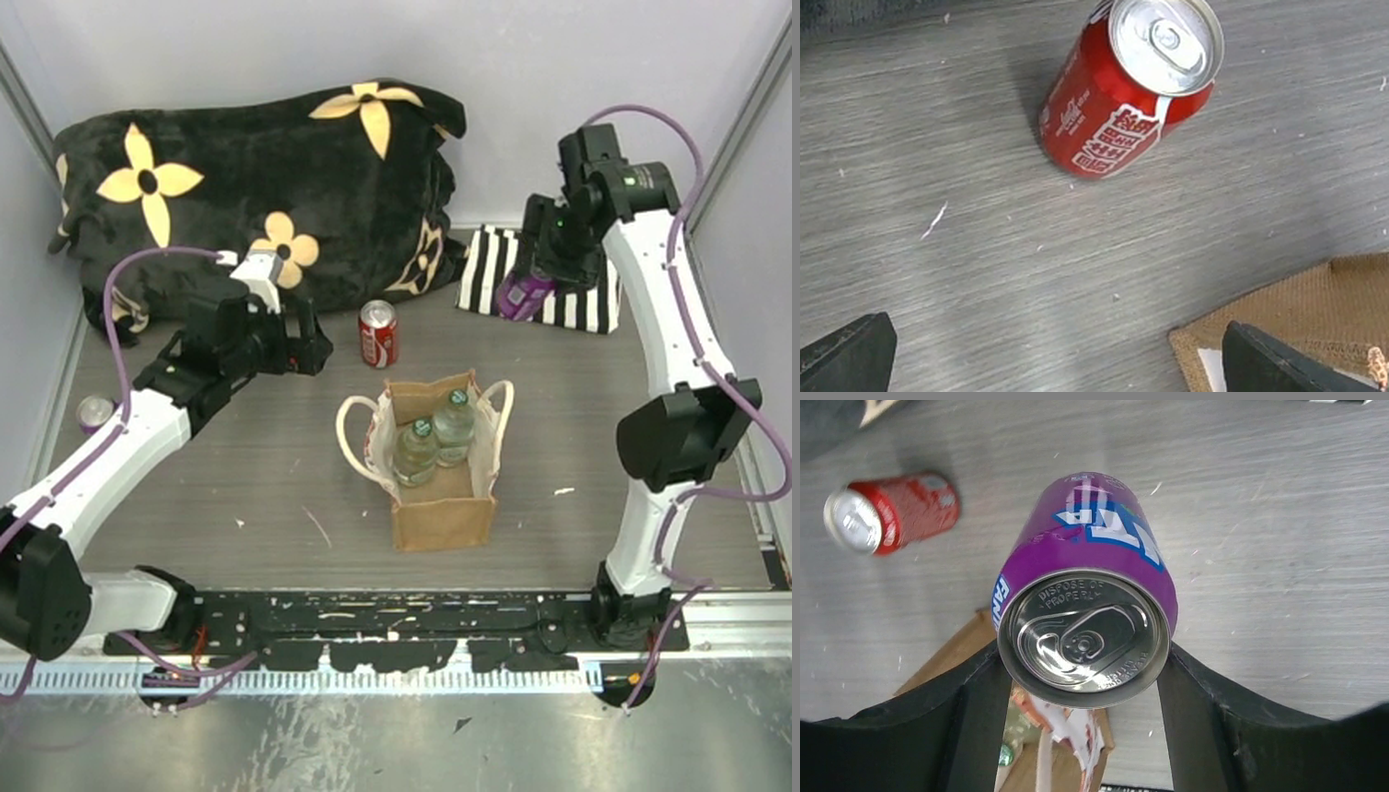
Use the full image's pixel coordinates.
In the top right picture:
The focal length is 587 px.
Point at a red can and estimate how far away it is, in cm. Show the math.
Position in the image: (1128, 79)
Opposite edges: (1071, 50), (1193, 114)
Span in the image = √((1193 − 1071)² + (114 − 50)²) = 138 px
True span ≈ 6.2 cm
Distance = focal length × true span / span in the image = 587 × 6.2 / 138 = 26.4 cm
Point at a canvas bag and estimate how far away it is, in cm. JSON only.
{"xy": [1334, 306], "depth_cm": 31.1}
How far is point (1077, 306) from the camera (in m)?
0.341
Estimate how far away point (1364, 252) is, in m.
0.401
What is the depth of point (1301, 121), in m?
0.403
